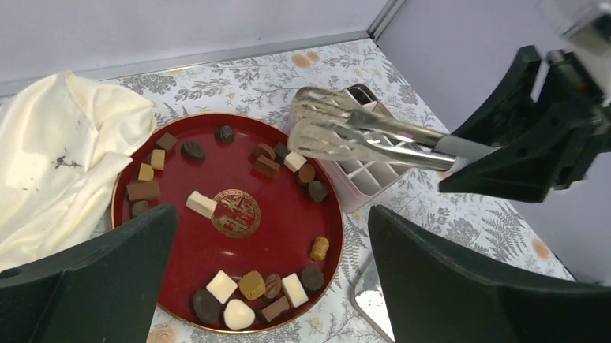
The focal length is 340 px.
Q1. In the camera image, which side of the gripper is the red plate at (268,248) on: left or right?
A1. left

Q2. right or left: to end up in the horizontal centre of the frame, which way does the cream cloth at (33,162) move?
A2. right

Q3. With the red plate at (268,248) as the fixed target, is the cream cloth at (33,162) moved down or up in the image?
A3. down

